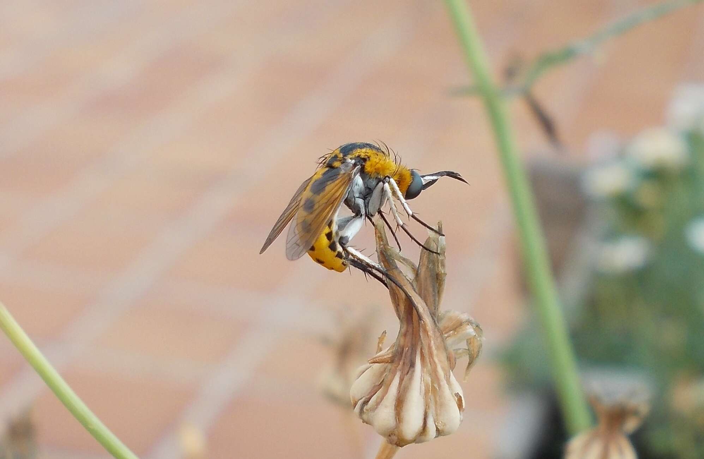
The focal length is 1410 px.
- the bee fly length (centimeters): 1.3
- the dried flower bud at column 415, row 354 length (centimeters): 1.1
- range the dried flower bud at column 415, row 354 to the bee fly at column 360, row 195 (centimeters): 1.6
